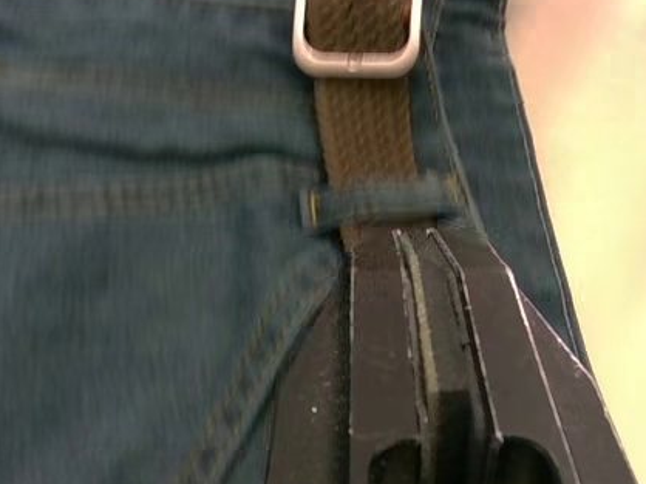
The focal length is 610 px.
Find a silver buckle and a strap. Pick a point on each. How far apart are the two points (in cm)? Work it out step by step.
Silver buckle: at (317, 64), depth ≈ 17.8 cm
Strap: at (359, 10), depth ≈ 18.1 cm
Difference in the image plane ≈ 2.1 cm
Depth difference = 18.1 - 17.8 = 0.3 cm
Total distance = sqrt(difference in the image plane^2 + depth difference^2) = sqrt(2.1^2 + 0.3^2) = 2.1 cm
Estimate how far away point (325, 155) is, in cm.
17.5
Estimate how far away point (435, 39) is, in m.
0.204
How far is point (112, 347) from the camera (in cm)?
15.6
